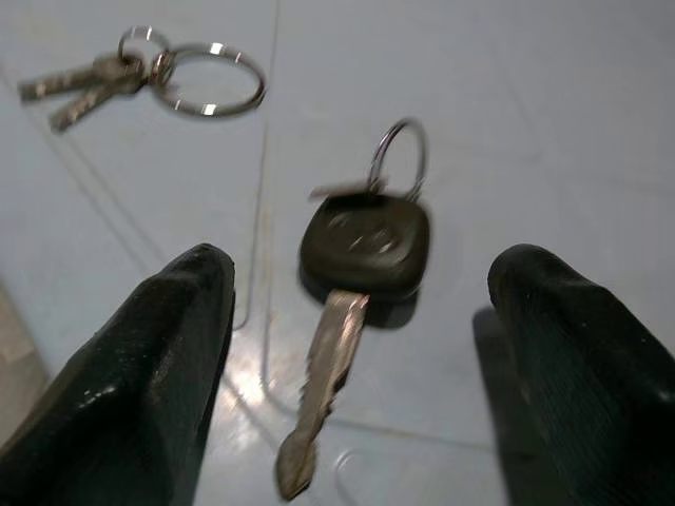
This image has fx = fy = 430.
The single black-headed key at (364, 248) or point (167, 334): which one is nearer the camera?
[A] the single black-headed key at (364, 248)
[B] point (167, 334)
B
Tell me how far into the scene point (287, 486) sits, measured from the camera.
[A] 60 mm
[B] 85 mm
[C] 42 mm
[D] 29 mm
B
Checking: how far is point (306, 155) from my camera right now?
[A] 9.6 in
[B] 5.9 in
B
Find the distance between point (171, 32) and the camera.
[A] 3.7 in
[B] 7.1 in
B
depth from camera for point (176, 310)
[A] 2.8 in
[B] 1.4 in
A
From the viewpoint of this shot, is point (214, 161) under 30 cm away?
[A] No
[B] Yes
B
